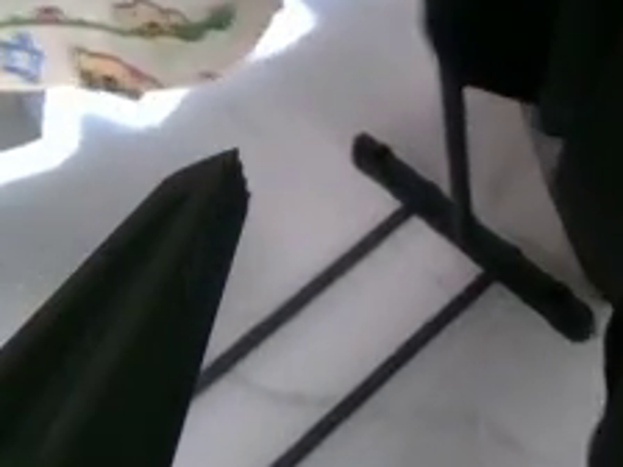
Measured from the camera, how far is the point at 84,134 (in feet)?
4.153

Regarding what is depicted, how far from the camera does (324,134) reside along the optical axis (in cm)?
123.2

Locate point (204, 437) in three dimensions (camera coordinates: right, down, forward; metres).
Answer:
(-0.107, 0.218, 1.027)

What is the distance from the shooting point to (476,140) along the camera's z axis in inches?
47.17

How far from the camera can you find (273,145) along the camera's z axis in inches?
48.48

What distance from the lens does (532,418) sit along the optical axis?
981mm

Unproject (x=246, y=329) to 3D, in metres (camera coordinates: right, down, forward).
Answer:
(-0.069, 0.110, 1.093)

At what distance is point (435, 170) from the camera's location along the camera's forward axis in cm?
118.0

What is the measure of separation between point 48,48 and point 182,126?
0.742m

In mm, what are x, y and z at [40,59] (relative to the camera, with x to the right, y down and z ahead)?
(-141, -94, 528)

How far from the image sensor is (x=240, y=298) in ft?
3.657

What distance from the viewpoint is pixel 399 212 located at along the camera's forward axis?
115.3 centimetres

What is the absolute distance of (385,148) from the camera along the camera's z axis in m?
1.180
